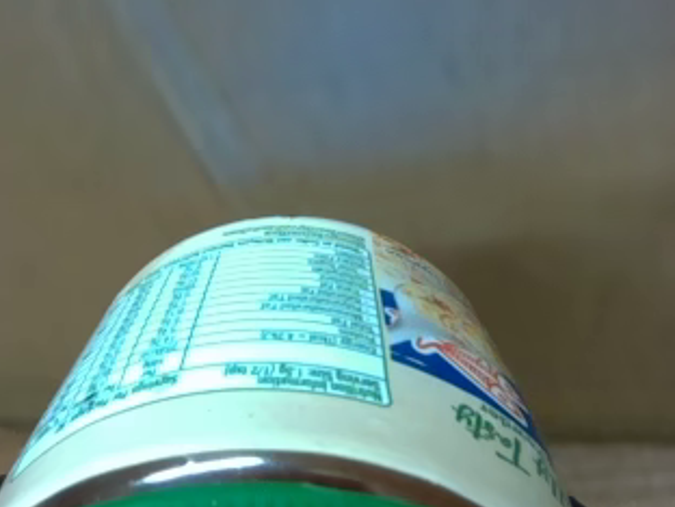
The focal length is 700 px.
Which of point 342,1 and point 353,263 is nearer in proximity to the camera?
point 353,263

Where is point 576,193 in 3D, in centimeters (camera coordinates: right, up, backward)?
(5.4, 1.4, -16.6)

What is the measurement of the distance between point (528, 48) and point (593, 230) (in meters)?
0.050

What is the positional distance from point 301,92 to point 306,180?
0.027 m

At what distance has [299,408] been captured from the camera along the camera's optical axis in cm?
6.6

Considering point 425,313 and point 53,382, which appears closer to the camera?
point 425,313

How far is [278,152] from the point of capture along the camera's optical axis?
18.1 centimetres

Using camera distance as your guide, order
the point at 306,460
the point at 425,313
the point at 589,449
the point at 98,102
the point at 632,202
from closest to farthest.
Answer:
the point at 306,460, the point at 425,313, the point at 632,202, the point at 98,102, the point at 589,449

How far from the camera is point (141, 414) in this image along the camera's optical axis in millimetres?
68

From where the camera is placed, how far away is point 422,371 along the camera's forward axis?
0.249 ft

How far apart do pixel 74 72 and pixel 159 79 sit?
0.026 metres

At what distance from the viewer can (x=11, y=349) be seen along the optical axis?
12.31 inches

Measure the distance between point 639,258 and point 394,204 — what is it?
60 mm

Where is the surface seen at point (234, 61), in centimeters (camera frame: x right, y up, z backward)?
(-2.5, 4.5, -16.5)

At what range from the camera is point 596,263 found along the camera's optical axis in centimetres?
17.7

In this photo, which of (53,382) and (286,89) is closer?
(286,89)

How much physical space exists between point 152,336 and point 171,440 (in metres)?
0.019

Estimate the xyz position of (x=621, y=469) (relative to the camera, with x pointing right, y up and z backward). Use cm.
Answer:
(8.4, -6.4, -21.5)

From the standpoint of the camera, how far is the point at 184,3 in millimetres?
158

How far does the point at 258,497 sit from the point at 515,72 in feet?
0.379

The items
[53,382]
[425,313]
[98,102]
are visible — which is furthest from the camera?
[53,382]

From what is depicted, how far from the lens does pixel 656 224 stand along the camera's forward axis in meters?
0.165

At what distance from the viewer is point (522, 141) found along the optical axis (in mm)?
160
